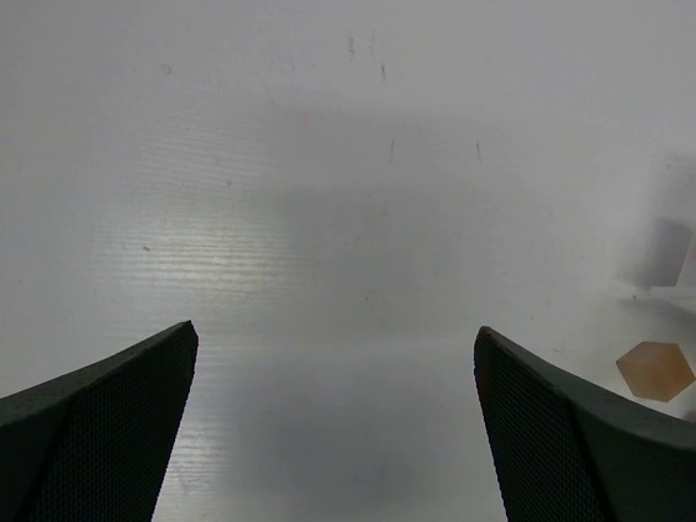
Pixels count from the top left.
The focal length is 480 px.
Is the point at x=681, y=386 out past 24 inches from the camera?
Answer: No
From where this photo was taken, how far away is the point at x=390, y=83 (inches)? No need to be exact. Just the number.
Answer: 13
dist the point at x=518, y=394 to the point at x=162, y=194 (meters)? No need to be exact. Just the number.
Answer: 0.26
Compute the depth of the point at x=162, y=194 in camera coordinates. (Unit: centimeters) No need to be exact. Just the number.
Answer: 30
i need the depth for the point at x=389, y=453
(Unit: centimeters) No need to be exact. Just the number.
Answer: 31
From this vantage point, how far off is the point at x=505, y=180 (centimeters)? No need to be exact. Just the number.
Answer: 35
